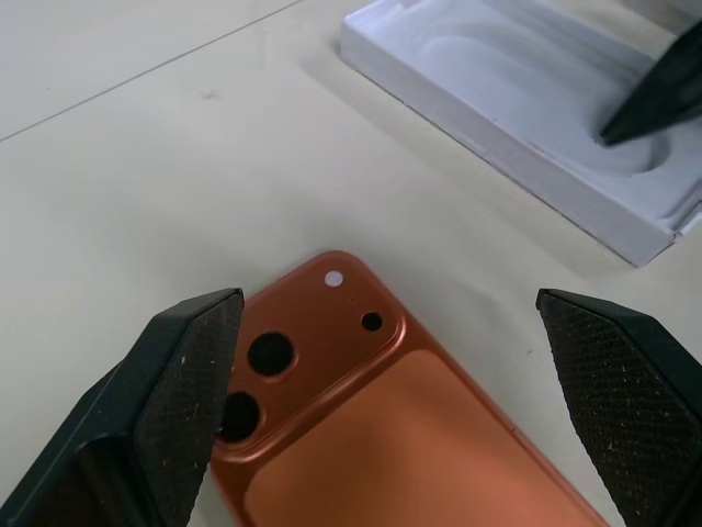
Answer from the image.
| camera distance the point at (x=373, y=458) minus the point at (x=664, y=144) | -7.4 cm |
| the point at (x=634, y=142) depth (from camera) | 19.9 cm |
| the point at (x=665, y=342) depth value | 6.9 cm |
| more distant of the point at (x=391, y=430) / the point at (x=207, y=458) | the point at (x=391, y=430) |
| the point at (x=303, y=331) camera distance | 14.0 cm |
